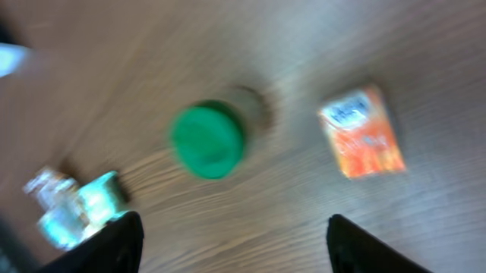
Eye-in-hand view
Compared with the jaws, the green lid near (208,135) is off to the left.
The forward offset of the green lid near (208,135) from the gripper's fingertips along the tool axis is 10.8 cm.
